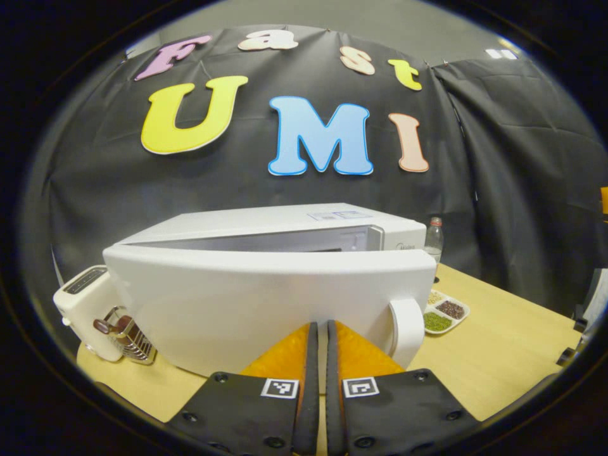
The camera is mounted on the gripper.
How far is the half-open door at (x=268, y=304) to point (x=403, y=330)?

Roughly 10.1 cm in a straight line.

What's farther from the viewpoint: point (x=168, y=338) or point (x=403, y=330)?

Point (x=168, y=338) sits farther back.

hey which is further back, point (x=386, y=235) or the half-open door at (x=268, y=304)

Probably point (x=386, y=235).

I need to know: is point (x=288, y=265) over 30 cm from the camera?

no

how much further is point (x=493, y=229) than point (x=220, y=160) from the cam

Looks like 15.1 cm.

